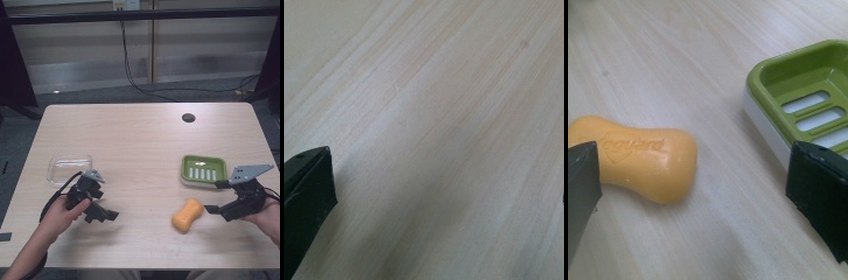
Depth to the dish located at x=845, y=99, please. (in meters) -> 0.209 m
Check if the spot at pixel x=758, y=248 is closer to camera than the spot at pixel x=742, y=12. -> Yes
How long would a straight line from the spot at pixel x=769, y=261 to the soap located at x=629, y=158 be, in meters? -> 0.102 m
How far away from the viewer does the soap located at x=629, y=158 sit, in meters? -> 0.153 m
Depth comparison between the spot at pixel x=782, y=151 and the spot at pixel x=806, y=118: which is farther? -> The spot at pixel x=806, y=118
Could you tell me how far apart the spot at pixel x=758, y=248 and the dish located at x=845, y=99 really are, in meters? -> 0.131 m
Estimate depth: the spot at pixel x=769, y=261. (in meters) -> 0.152 m
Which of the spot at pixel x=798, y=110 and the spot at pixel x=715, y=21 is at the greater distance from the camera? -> The spot at pixel x=715, y=21
